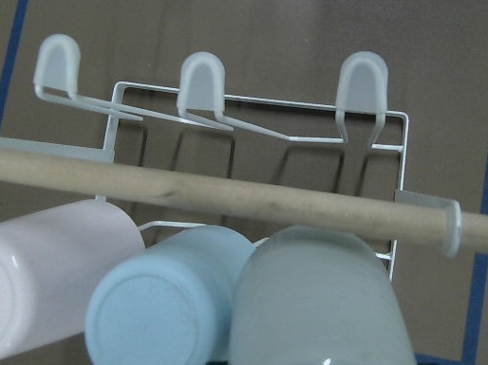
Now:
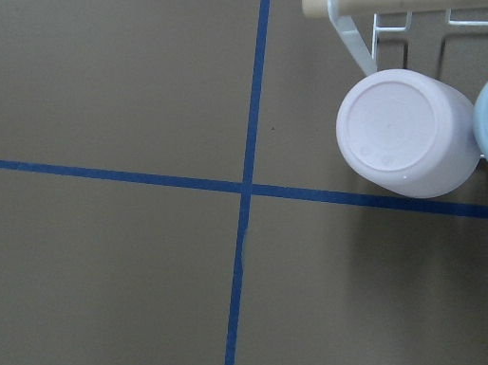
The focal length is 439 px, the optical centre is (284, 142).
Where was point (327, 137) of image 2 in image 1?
hidden
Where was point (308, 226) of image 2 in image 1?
hidden
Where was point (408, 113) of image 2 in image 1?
out of view
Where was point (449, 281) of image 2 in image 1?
out of view
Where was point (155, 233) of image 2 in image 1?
out of view
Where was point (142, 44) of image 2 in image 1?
out of view
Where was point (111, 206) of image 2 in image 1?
out of view
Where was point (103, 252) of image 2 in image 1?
out of view
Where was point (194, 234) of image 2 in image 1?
out of view
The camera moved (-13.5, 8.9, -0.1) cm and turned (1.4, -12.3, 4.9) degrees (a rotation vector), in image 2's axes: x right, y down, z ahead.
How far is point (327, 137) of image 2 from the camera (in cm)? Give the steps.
Match in image 1: hidden, so can't triangulate
Estimated depth ~ 38.5 cm
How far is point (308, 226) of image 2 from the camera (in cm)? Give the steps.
Match in image 1: hidden, so can't triangulate
Estimated depth ~ 38.3 cm
